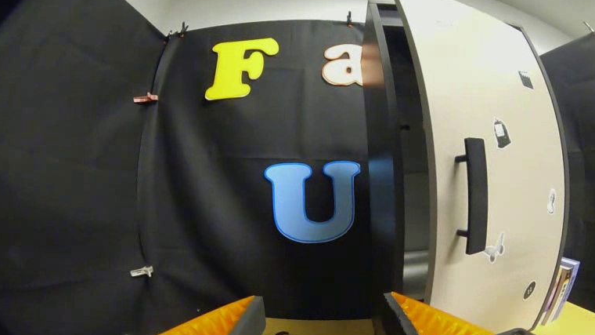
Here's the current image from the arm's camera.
<question>What distance separates the spot at column 285, row 122 from the camera? Measure in cm. Tell me briefly.</question>
<answer>About 86.0 cm.</answer>
<question>I'd like to know the distance between the spot at column 500, row 180 and the spot at column 285, row 122. Measure in cm. Tell me briefly.</question>
<answer>~69.3 cm</answer>
<question>Please identify which of the spot at column 340, row 211 and the spot at column 500, row 180 is nearest the camera. Tell me briefly.</question>
<answer>Should be the spot at column 500, row 180.</answer>
